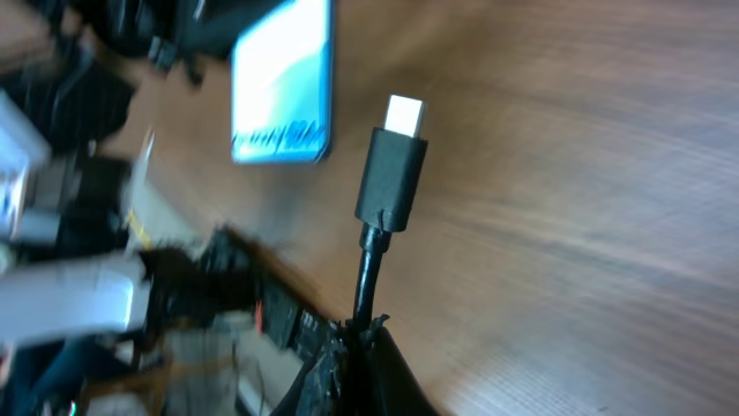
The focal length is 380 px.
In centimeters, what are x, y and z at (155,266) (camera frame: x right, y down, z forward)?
(-22.2, 6.3, 39.2)

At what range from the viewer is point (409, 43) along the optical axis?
0.400 metres

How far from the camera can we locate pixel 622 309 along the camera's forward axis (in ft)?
0.843

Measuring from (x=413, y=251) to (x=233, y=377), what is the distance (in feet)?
7.225

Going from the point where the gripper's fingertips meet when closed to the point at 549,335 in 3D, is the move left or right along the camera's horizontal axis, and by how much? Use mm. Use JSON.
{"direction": "right", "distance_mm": 141}

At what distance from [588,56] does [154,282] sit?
0.441 meters

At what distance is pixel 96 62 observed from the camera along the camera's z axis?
260 mm

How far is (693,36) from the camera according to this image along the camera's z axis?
0.244 m

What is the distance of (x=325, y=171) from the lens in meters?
0.470

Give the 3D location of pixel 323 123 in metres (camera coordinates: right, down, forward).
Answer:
(-0.022, -0.043, 0.194)

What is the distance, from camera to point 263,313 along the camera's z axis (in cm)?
48.8

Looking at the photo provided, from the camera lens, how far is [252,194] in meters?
0.575

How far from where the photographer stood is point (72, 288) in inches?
13.28

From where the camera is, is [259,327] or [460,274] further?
[259,327]

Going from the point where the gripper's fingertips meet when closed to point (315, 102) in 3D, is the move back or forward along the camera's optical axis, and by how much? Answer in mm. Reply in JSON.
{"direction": "forward", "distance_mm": 100}

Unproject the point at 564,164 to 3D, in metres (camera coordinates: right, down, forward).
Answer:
(0.154, -0.032, 0.289)

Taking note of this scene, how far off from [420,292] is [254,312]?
0.804 feet

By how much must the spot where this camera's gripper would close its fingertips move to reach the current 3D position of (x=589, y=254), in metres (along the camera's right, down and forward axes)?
(0.164, 0.001, 0.178)

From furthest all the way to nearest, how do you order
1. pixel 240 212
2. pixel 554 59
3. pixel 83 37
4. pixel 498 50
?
pixel 240 212
pixel 498 50
pixel 554 59
pixel 83 37

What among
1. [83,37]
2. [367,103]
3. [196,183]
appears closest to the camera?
[83,37]

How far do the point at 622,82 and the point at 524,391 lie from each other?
244 millimetres

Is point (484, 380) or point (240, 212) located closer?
point (484, 380)

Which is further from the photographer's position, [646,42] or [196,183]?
[196,183]

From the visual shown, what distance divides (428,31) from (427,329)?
0.979 ft

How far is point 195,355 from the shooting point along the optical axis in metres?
2.494

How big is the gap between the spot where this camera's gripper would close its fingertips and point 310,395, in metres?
0.036

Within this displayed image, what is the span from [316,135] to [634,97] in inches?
9.03
